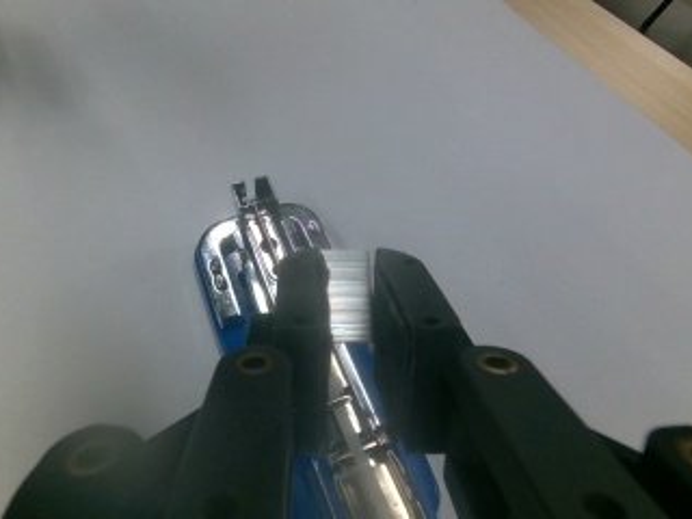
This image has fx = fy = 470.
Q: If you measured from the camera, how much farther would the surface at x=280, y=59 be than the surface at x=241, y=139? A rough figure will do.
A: 41 millimeters
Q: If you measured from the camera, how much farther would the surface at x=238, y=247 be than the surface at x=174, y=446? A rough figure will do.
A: 126 millimeters
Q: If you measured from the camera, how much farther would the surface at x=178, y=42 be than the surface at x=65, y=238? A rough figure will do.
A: 87 millimeters
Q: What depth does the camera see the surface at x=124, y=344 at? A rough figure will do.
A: 179 millimeters
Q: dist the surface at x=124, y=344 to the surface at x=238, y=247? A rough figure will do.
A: 60 millimeters
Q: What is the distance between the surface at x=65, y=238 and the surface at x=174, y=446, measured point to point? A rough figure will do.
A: 180 millimeters
